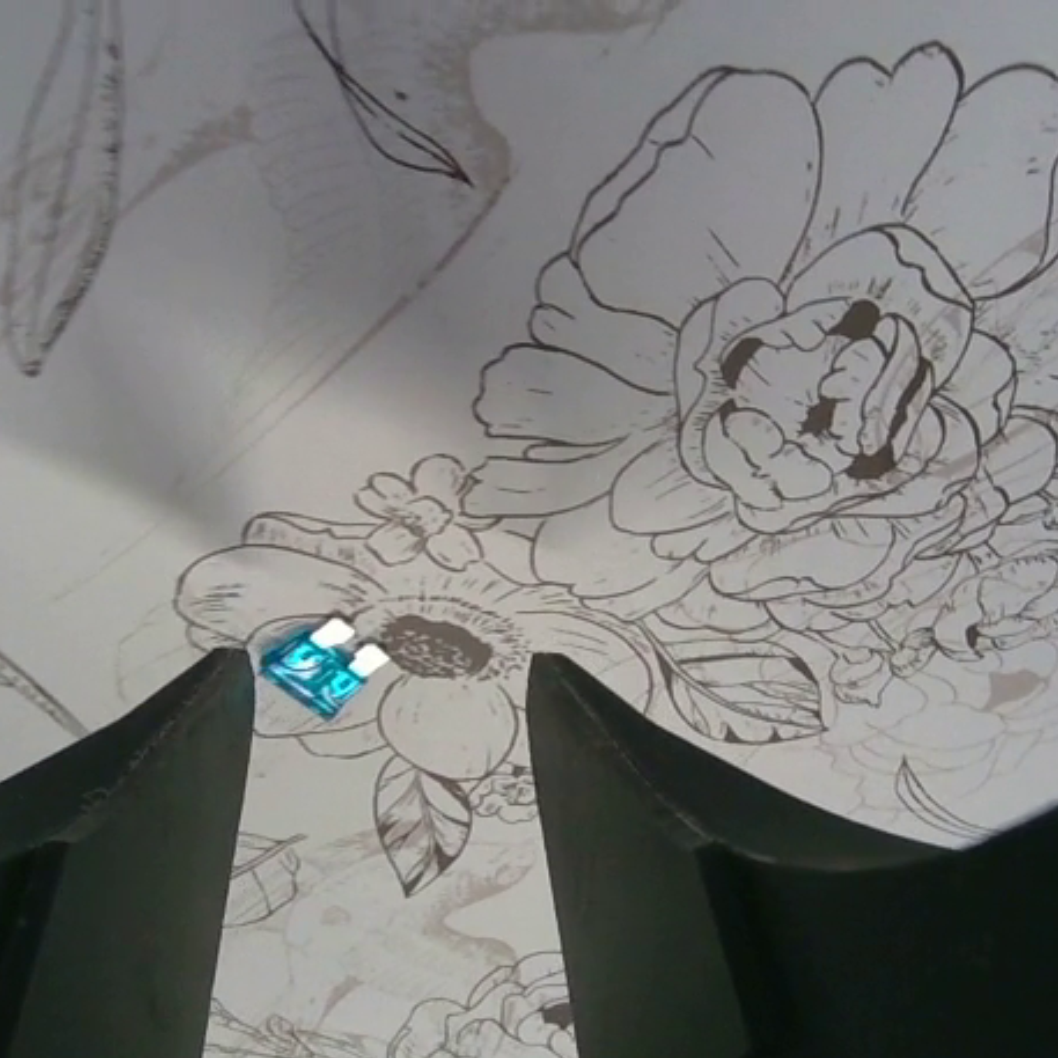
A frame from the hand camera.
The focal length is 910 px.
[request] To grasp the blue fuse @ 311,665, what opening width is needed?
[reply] 19 millimetres.
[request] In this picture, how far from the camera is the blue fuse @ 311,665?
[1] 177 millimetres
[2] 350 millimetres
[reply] [1]
